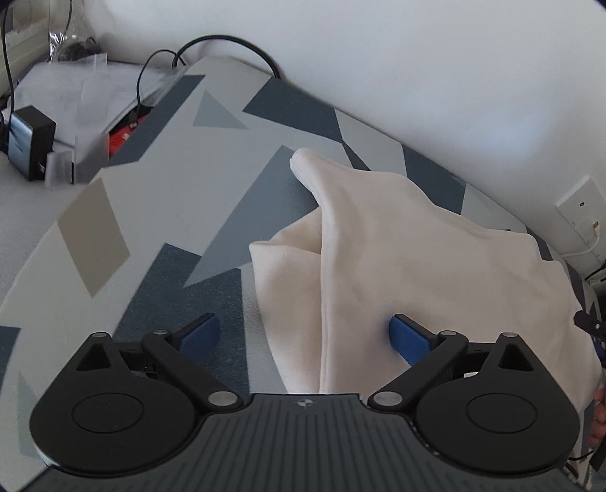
The camera is separated from the surface at (244, 168) by 0.225 m.
From the surface at (461, 36) to the surface at (415, 337) it is 0.307 m.
Measured from the camera, the farther of the surface at (354, 147) and the surface at (415, 337) is the surface at (354, 147).
